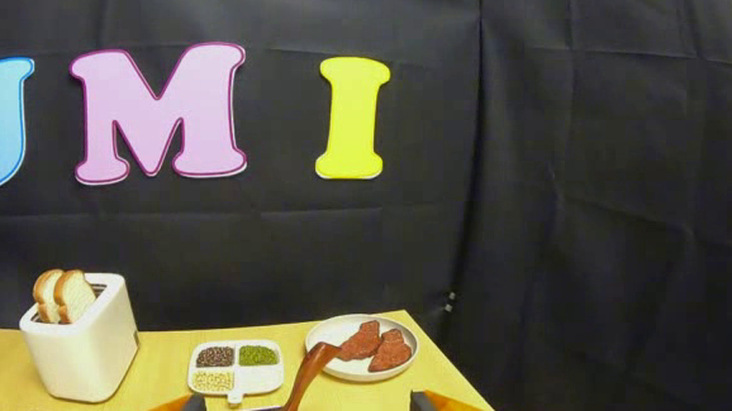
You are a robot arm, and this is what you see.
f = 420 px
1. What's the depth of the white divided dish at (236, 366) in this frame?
58 centimeters
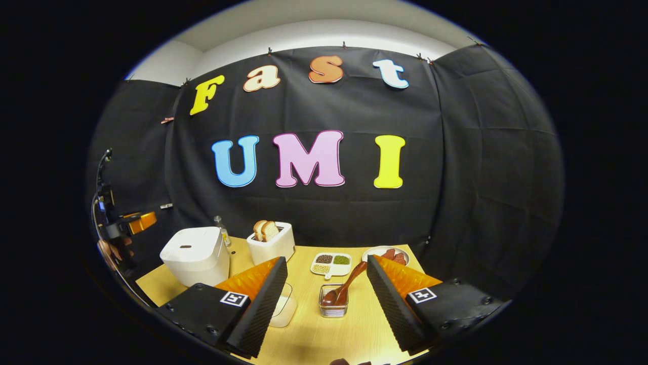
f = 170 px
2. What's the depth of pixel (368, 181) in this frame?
78 centimeters
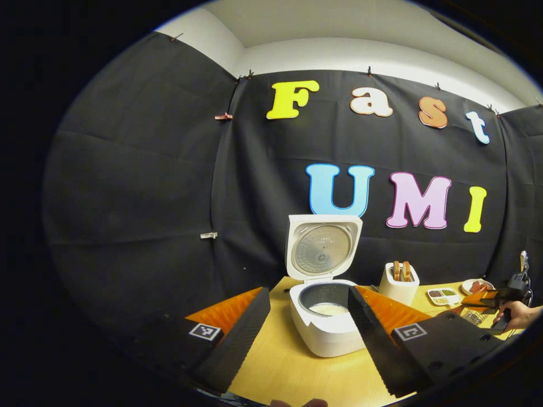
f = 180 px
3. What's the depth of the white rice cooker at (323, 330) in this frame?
27 centimeters
